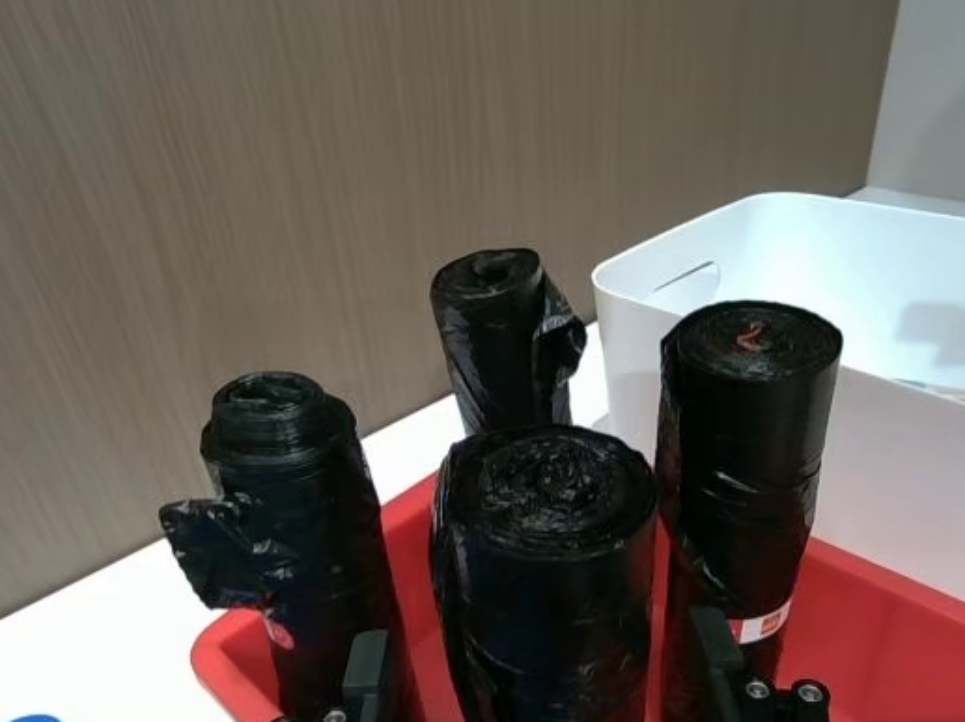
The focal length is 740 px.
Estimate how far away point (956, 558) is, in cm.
27.8
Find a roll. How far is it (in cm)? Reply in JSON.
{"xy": [542, 510], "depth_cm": 14.0}
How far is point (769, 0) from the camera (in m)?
0.605
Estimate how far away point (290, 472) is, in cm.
18.2
